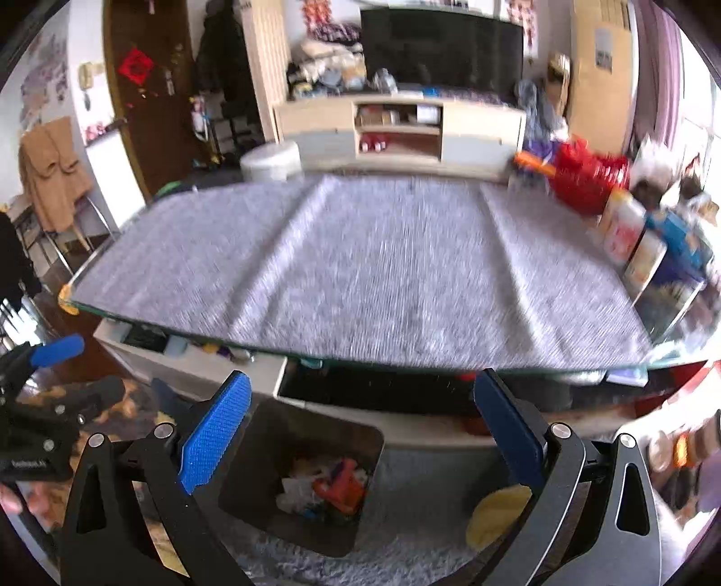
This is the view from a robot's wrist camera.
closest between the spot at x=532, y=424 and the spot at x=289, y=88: spot at x=532, y=424
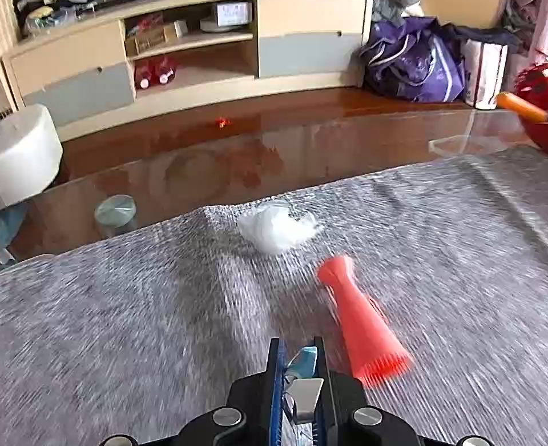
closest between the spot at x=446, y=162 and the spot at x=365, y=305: spot at x=365, y=305
